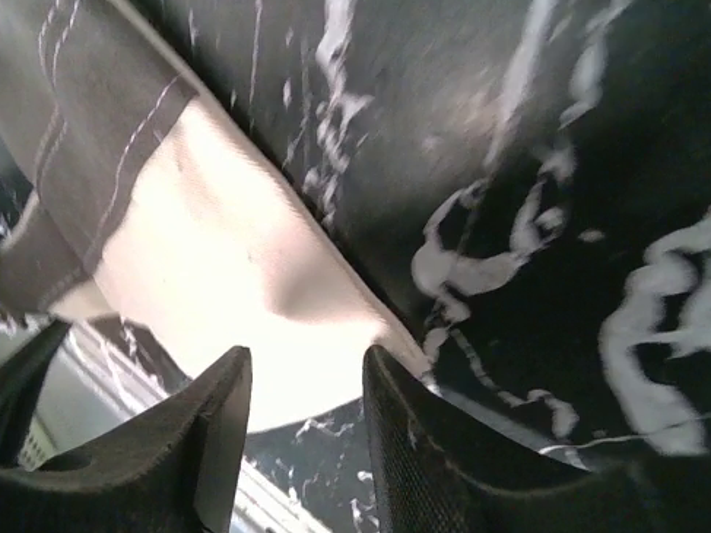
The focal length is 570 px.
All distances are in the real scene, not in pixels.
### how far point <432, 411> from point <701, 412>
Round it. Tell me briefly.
approx 5cm

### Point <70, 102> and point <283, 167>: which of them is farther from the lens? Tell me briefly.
That would be point <70, 102>.

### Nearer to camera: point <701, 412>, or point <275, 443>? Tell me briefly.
Point <701, 412> is closer.

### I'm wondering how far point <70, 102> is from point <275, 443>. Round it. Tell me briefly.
About 15cm apart.

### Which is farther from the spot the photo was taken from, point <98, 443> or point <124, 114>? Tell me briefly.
Point <124, 114>, it's more distant.

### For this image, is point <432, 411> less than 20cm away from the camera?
yes

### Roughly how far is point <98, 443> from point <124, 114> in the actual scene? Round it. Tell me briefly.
Estimated: 10cm.

